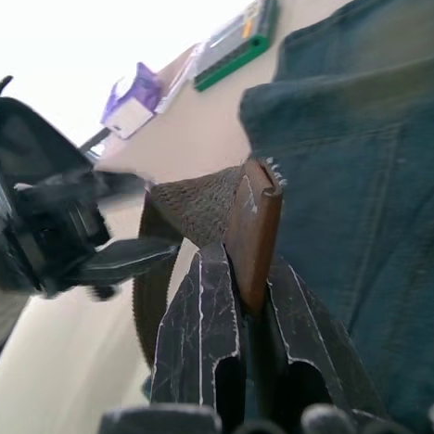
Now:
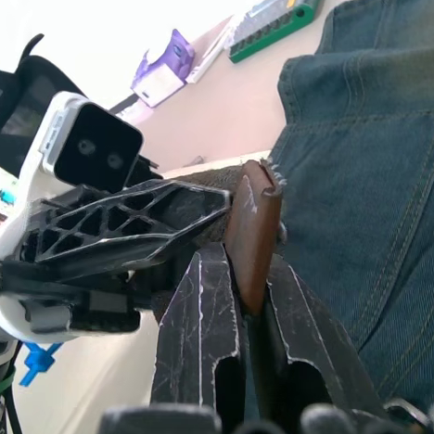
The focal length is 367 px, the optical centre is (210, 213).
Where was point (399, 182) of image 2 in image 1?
[354, 201]
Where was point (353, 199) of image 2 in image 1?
[315, 220]
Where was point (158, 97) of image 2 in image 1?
[129, 129]
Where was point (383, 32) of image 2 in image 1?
[331, 58]
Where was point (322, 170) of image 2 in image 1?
[285, 193]
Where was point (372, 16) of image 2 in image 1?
[320, 43]
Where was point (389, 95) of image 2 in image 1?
[340, 119]
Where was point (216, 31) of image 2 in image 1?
[181, 61]
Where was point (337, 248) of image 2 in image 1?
[303, 268]
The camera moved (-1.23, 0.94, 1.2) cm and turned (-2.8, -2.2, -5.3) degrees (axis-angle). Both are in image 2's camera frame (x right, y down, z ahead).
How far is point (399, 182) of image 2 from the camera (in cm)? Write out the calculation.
Match in image 1: (354, 201)
Lens distortion: small
Without the rotation = (354, 201) rotated by (2.8, 2.2, 5.3) degrees = (372, 197)
Parallax in x = 372 - 399 = -27 px
Pixels from centre = 372 - 210 = 162 px
Depth = (focal length × move right - pixels from centre × move ahead) / parallax = (367 × (-1.23) - 162 × 1.2) / (-27) = (-451.41 - 194.4) / (-27) = -645.81 / (-27) = 23.9 cm
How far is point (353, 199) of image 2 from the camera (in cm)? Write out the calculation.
Match in image 1: (315, 220)
Lens distortion: small
Without the rotation = (315, 220) rotated by (2.8, 2.2, 5.3) degrees = (330, 213)
Parallax in x = 330 - 353 = -23 px
Pixels from centre = 330 - 210 = 120 px
Depth = (focal length × move right - pixels from centre × move ahead) / parallax = (367 × (-1.23) - 120 × 1.2) / (-23) = (-451.41 - 144) / (-23) = -595.41 / (-23) = 25.9 cm
